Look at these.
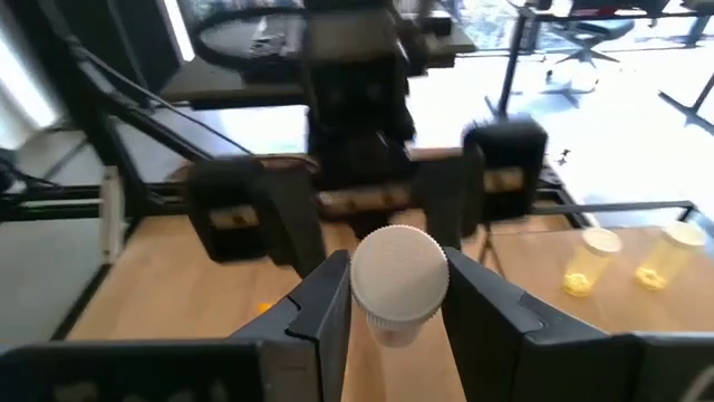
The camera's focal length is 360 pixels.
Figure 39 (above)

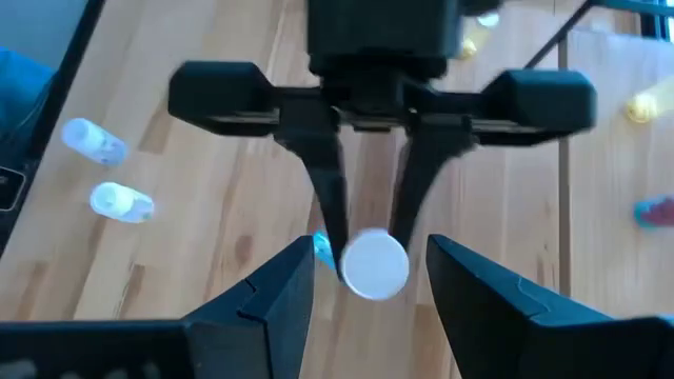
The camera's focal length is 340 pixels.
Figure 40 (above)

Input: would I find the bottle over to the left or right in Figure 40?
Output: Left
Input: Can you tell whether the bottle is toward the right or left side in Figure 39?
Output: Right
